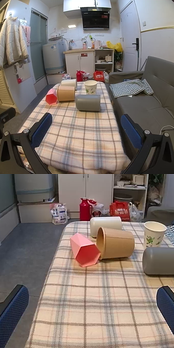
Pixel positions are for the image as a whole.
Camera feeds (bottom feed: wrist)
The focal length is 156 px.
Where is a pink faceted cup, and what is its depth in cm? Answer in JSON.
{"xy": [84, 249], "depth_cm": 38.3}
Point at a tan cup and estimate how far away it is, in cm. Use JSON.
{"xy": [115, 242], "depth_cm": 39.5}
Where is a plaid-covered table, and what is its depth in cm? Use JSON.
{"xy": [98, 317], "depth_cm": 27.0}
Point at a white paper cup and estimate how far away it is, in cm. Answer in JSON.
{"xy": [154, 234], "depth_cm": 42.9}
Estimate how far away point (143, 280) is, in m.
0.36
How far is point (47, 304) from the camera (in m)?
0.29
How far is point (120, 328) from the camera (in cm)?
24.5
